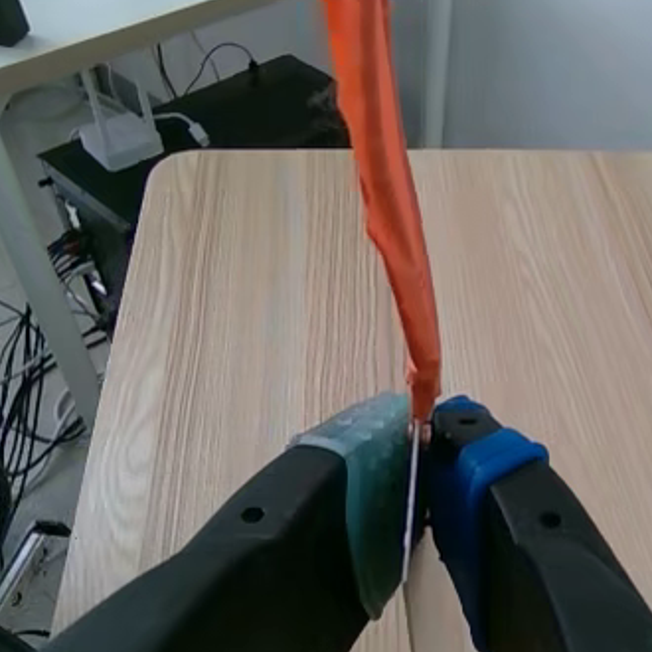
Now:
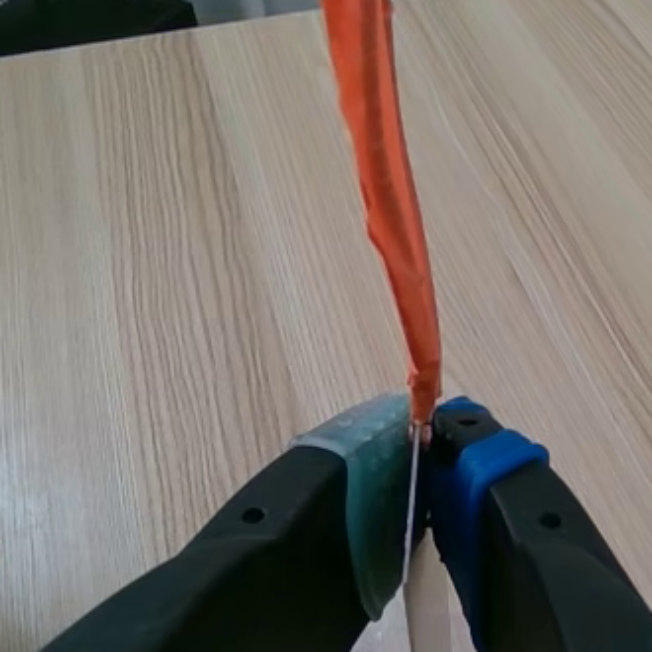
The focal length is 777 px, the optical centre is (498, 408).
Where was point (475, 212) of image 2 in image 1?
[630, 364]
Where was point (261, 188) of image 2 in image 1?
[444, 306]
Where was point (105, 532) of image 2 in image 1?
hidden
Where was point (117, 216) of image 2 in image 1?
[317, 308]
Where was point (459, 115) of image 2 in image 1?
[627, 271]
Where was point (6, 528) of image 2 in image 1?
hidden
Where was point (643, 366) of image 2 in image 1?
out of view
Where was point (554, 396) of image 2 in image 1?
out of view
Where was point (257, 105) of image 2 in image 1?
[451, 230]
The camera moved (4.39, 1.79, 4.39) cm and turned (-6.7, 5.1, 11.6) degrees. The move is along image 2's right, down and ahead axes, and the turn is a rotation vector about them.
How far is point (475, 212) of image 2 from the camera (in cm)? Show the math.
Match in image 1: (630, 364)
Lens distortion: small
Corrected for the turn = (630, 364) rotated by (6.7, -5.1, -11.6) degrees = (541, 254)
Disparity in x = 541 - 475 = 66 px
Pixels from centre = 541 - 498 = 43 px
Depth = (focal length × move right - pixels from centre × move ahead) / disparity = (777 × 4.39 - 43 × 4.39) / 66 = (3411.03 - 188.77) / 66 = 3222.26 / 66 = 48.8 cm
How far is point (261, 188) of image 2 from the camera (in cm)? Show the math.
Match in image 1: (444, 306)
Lens distortion: small
Corrected for the turn = (444, 306) rotated by (6.7, -5.1, -11.6) degrees = (343, 231)
Disparity in x = 343 - 261 = 82 px
Pixels from centre = 343 - 498 = -155 px
Depth = (focal length × move right - pixels from centre × move ahead) / disparity = (777 × 4.39 - (-155) × 4.39) / 82 = (3411.03 - (-680.45)) / 82 = 4091.48 / 82 = 49.9 cm
